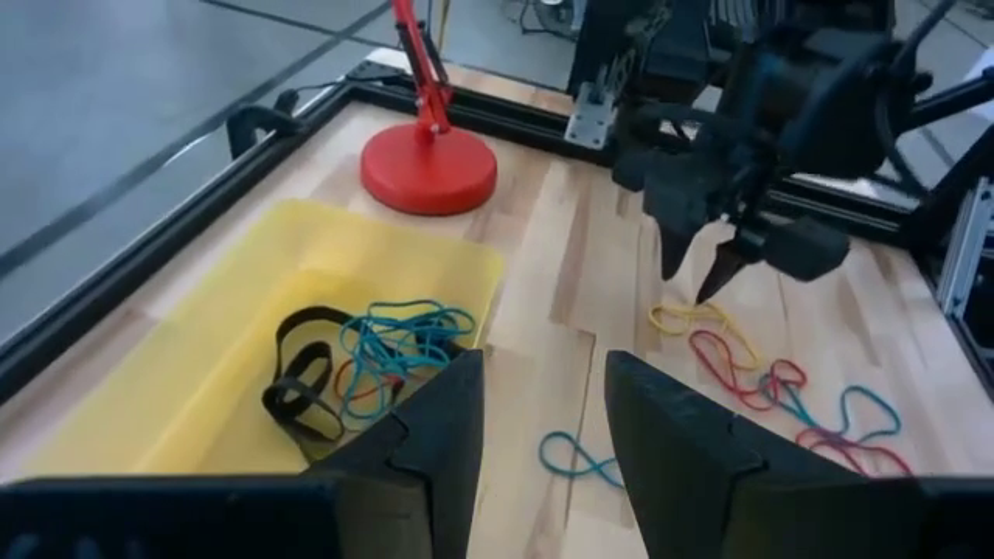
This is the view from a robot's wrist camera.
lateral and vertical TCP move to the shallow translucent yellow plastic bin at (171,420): 22.4 centimetres to the left; 13.7 centimetres down.
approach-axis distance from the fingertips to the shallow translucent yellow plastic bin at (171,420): 17.5 centimetres.
